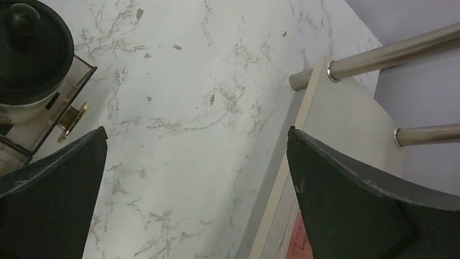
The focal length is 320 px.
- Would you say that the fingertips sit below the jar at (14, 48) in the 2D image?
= Yes
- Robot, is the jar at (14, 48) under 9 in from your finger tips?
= Yes
